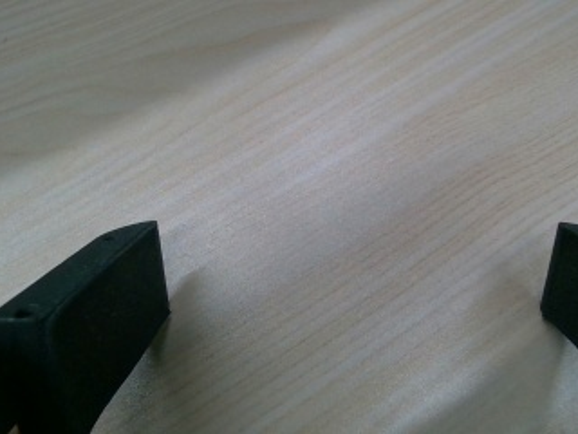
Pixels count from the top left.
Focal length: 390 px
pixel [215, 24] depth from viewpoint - 19.5 cm
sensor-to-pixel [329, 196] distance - 15.2 cm
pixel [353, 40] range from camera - 18.2 cm
